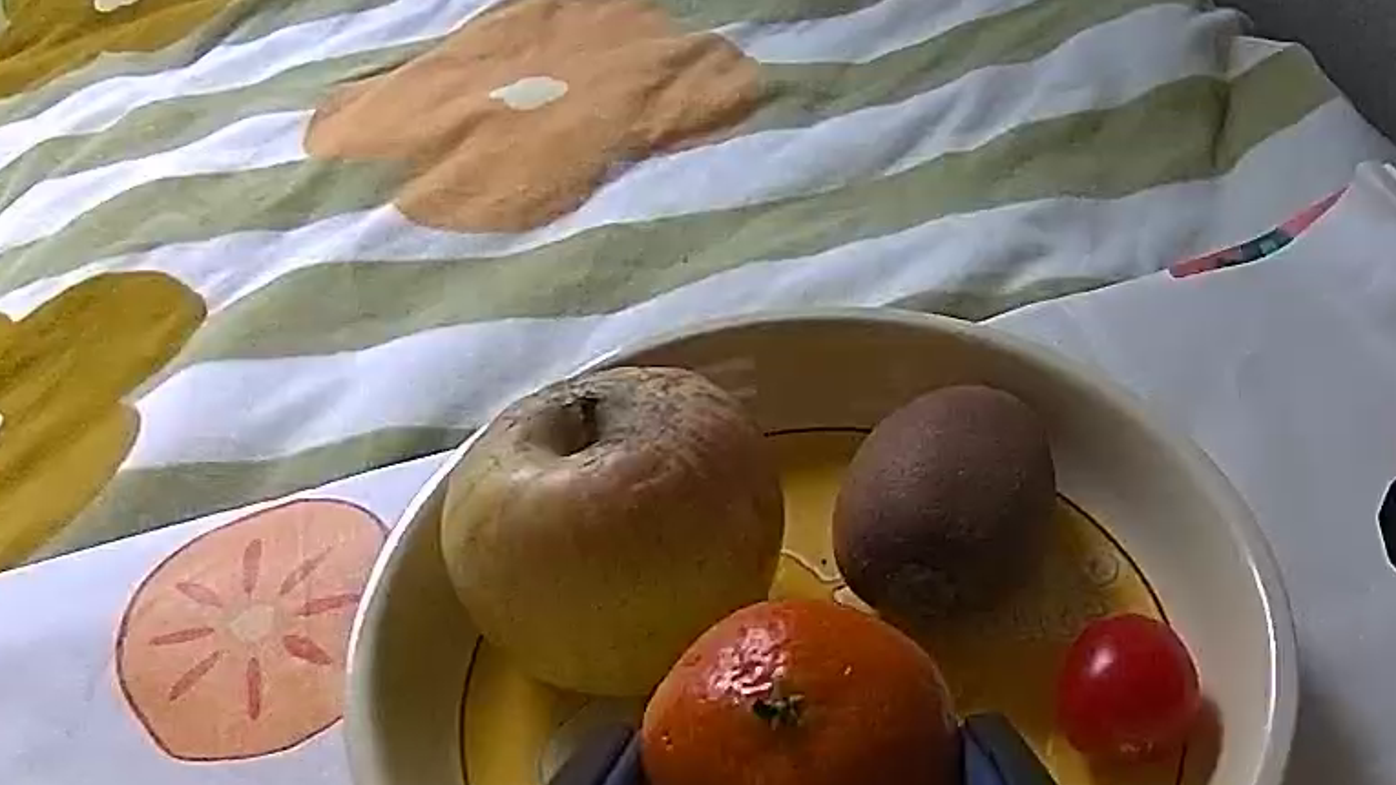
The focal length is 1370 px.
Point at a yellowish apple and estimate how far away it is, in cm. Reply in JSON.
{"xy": [614, 554], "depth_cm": 26.2}
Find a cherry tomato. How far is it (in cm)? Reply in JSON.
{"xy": [1125, 687], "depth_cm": 26.8}
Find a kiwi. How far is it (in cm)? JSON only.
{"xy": [948, 499], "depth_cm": 29.2}
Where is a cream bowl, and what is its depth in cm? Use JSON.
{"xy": [1249, 623], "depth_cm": 27.7}
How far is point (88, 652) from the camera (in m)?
0.321
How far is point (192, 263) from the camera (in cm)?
72.7
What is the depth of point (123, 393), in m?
0.646
